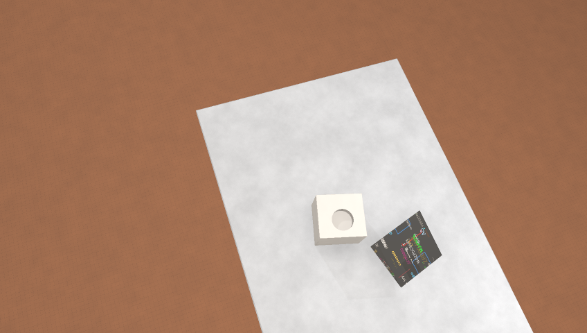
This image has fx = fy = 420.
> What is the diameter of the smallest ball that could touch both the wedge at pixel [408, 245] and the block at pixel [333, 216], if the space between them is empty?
1.0 inches
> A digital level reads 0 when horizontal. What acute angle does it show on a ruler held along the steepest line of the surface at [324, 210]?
0°
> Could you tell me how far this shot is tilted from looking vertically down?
21°
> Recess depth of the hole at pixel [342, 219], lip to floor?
0.5 inches
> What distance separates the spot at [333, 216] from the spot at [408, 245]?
6.5 inches
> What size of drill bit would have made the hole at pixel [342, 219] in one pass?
1.7 inches
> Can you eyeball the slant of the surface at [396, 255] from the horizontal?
27°
